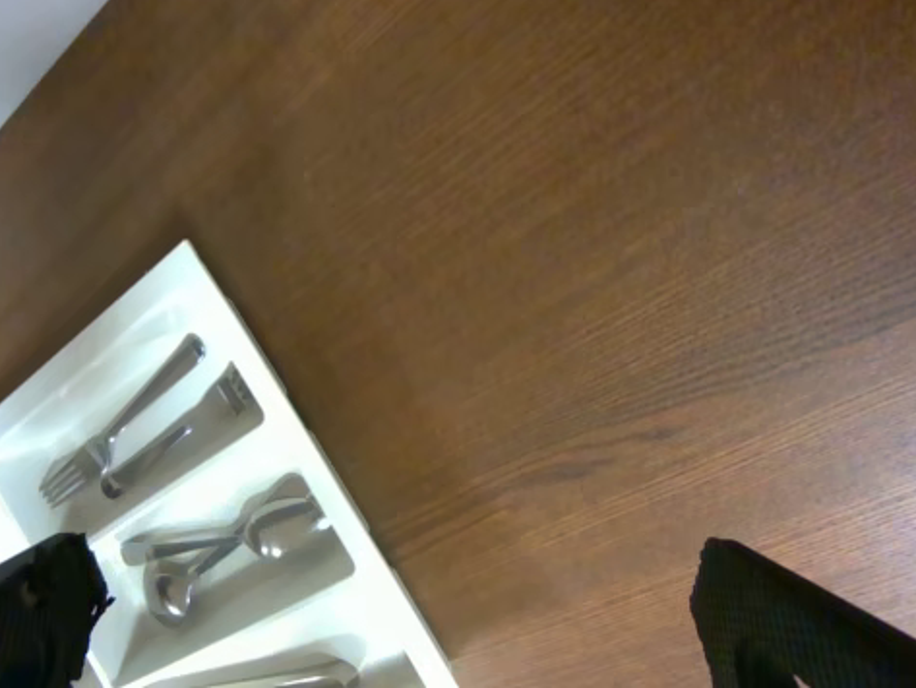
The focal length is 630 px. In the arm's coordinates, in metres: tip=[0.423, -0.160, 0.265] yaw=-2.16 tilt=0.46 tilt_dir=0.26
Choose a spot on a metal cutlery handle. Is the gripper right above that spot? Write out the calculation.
Metal cutlery handle: pixel (188, 355)
Where the gripper would land: (565, 339)
Gap right in the image ≈ -0.247 m
Gap up in the image ≈ -0.024 m
Image right, in the arm's axes = (cos(yaw), sin(yaw)) = (cos(-2.16), sin(-2.16)) = (-0.556, -0.831)
Image up, in the arm's axes = (-sin(yaw), cos(yaw)) = (0.831, -0.556)
Move = gap right * image right + gap up * image up = -0.247 * (-0.556, -0.831) + (-0.024) * (0.831, -0.556) = (0.117, 0.219) m
New position = tip + move = (0.423, -0.160) + (0.117, 0.219) = (0.540, 0.059) m
Length of the move = sqrt(0.117^2 + 0.219^2) = 0.248 m
Lined up (within 0.02 m)? 0.248 >= 0.02, so no
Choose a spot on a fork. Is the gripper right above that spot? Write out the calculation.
Fork: pixel (90, 464)
Where the gripper would land: (565, 339)
Gap right in the image ≈ -0.338 m
Gap up in the image ≈ -0.112 m
Image right, in the arm's axes = (cos(yaw), sin(yaw)) = (cos(-2.16), sin(-2.16)) = (-0.556, -0.831)
Image up, in the arm's axes = (-sin(yaw), cos(yaw)) = (0.831, -0.556)
Move = gap right * image right + gap up * image up = -0.338 * (-0.556, -0.831) + (-0.112) * (0.831, -0.556) = (0.095, 0.343) m
New position = tip + move = (0.423, -0.160) + (0.095, 0.343) = (0.518, 0.183) m
Length of the move = sqrt(0.095^2 + 0.343^2) = 0.356 m
Lined up (within 0.02 m)? 0.356 >= 0.02, so no
